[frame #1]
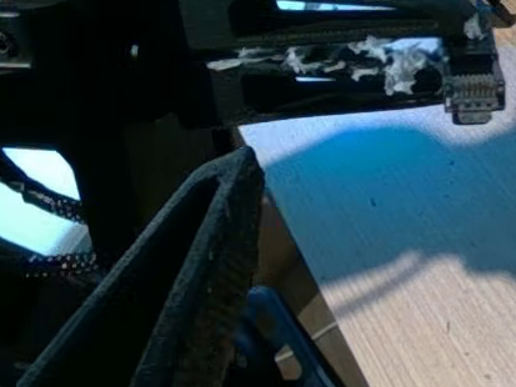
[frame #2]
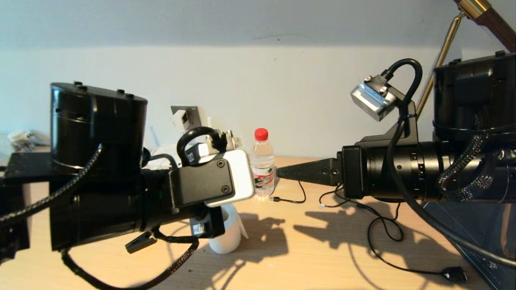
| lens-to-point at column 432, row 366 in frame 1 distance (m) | 0.424 |
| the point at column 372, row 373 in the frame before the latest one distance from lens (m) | 0.459 |
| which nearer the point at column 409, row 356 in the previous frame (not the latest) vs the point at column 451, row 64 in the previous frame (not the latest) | point at column 451, row 64 in the previous frame (not the latest) |
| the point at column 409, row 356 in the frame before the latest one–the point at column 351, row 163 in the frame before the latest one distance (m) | 0.146 |
